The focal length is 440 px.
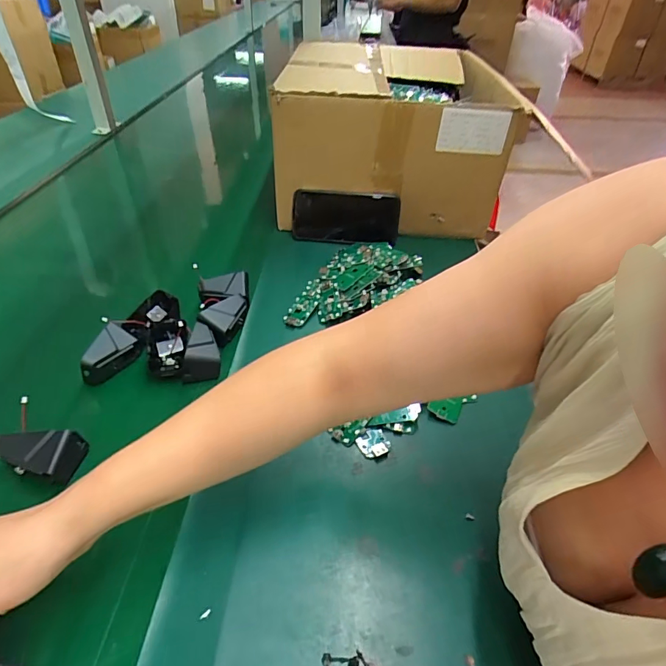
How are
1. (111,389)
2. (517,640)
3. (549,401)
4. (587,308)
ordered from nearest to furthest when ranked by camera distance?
(587,308)
(549,401)
(517,640)
(111,389)

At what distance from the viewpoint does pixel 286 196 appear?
0.83 meters

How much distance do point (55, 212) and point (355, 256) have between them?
109.0cm

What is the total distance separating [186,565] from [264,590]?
0.07 metres

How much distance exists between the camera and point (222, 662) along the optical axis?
300 millimetres

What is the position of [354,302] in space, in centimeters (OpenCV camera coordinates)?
(2.8, -4.0, 58.0)

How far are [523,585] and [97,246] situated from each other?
191.6 cm

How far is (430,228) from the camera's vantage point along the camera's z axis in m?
0.76

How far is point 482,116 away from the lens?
0.65 metres

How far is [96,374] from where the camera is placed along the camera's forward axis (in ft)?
1.64

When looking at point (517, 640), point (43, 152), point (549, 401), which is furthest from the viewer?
point (43, 152)

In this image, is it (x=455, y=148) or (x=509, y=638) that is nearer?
(x=509, y=638)

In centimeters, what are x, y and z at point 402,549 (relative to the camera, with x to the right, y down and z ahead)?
(5.7, 17.8, 36.4)

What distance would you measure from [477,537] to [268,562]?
17.3 cm

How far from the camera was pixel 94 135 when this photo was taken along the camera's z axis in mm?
1176

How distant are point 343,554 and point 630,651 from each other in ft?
0.69

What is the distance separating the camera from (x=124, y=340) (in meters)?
0.51

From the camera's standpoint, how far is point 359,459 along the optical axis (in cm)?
42.9

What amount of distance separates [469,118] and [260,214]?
59.0 centimetres

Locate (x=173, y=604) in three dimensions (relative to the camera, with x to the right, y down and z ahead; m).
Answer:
(-0.117, 0.200, 0.327)

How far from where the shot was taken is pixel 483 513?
0.39 m

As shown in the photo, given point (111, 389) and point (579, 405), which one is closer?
point (579, 405)

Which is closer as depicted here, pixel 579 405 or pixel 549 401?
pixel 579 405
